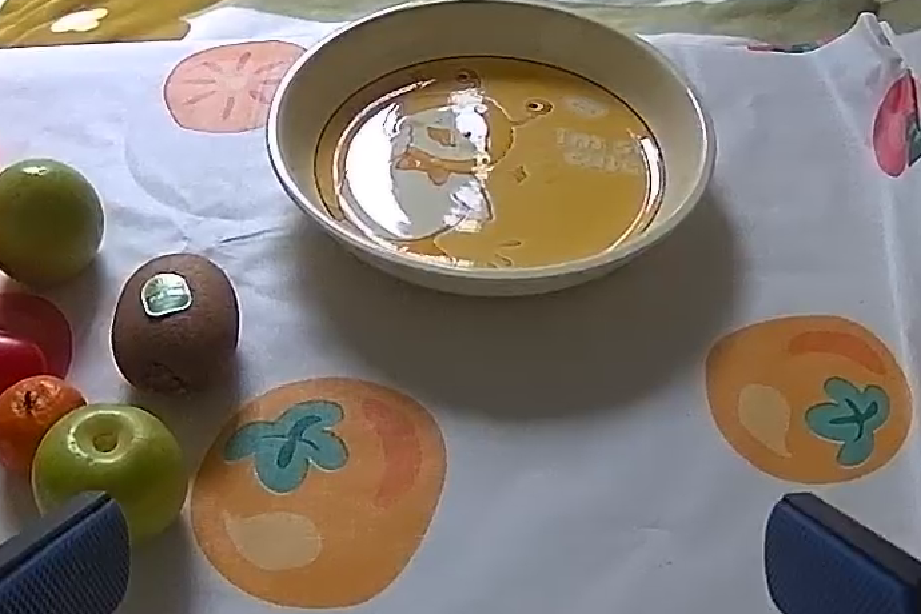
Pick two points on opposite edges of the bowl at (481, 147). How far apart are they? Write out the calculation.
Physical size ≈ 19.7 cm
Opposite edges: (268, 146), (712, 146)
Apparent size = 712 - 268 = 444 px
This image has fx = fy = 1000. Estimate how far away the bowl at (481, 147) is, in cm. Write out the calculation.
Depth = focal length · physical size / apparent size = 1000 · 19.7 / 444 = 44.4 cm
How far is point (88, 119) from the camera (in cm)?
49.8
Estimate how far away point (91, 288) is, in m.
0.417
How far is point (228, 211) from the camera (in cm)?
45.0
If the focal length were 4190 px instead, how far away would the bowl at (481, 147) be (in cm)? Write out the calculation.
Depth = focal length · physical size / apparent size = 4190 · 19.7 / 444 = 185.9 cm
